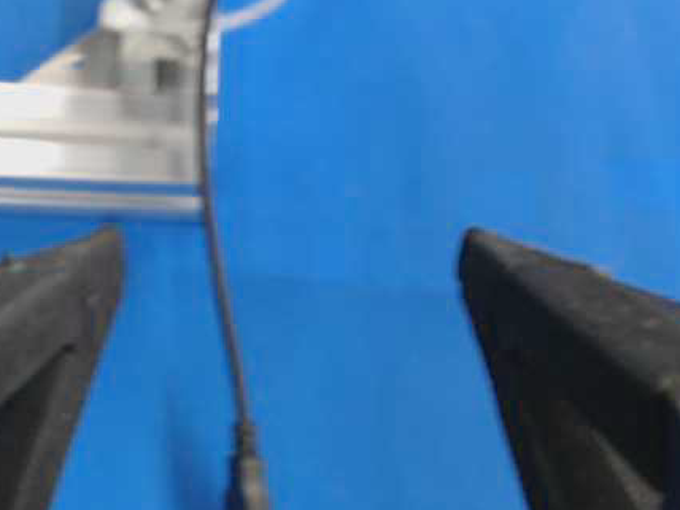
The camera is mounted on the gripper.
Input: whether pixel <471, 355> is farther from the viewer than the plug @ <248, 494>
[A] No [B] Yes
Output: B
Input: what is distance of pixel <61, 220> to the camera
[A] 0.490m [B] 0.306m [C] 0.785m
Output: B
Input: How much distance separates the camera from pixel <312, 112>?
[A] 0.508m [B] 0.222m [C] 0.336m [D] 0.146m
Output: C
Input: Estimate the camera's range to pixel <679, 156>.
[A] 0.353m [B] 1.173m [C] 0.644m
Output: A
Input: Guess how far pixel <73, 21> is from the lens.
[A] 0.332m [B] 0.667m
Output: A
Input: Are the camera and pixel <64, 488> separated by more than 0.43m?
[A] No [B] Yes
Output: A
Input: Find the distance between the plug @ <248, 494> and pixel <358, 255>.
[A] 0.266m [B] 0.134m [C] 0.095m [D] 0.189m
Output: C
